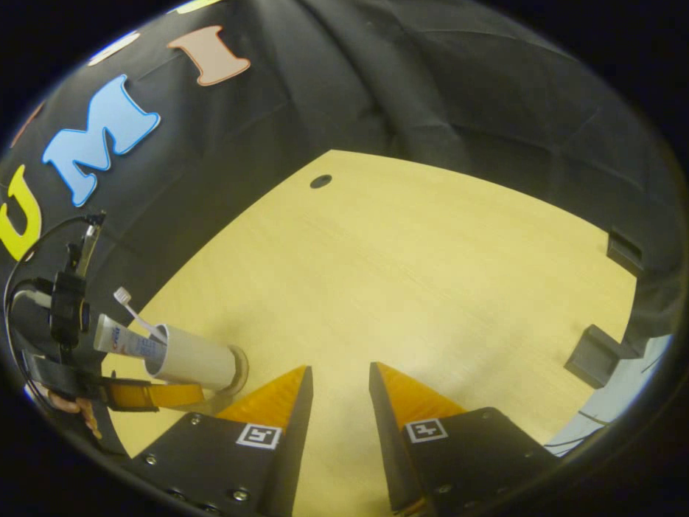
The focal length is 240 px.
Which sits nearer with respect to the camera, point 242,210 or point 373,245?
point 373,245

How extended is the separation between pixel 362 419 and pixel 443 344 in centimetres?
13.4

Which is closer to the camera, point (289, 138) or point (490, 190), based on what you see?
point (490, 190)

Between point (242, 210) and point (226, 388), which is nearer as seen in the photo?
point (226, 388)

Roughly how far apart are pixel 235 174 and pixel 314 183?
209 mm

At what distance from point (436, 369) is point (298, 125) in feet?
2.228

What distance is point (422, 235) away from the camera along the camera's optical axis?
349 millimetres

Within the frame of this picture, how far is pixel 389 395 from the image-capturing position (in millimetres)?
99

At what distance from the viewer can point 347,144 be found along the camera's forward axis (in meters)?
0.650

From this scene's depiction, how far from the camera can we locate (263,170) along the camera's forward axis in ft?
1.862

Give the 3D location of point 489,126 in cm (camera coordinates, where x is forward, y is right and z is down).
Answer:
(37.9, 33.1, -33.9)

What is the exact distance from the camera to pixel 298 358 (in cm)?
28.7

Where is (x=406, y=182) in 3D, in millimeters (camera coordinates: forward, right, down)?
(446, 126, -174)

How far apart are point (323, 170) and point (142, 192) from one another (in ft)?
1.591

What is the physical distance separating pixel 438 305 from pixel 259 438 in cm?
26.0

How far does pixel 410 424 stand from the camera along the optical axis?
2.65 inches

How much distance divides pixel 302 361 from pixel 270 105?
0.649m

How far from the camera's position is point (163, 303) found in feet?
1.625

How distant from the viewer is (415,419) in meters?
0.075

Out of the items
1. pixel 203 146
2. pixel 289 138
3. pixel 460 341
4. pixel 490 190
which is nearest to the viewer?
pixel 460 341

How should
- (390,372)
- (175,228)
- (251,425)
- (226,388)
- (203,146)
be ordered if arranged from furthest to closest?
(175,228) > (203,146) > (226,388) > (390,372) > (251,425)

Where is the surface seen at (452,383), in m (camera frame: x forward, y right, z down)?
(0.204, 0.120, 0.152)

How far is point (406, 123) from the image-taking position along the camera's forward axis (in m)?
0.539
